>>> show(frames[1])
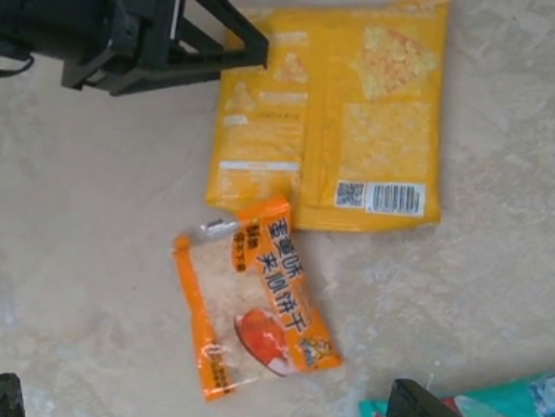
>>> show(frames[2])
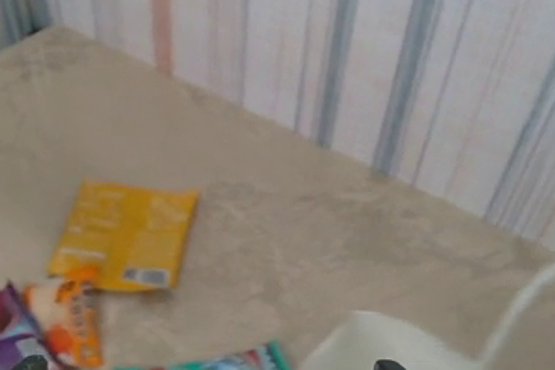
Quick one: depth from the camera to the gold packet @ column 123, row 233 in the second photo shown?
about 63.1 cm
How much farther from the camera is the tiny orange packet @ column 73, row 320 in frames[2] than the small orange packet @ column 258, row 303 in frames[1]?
23.1 cm
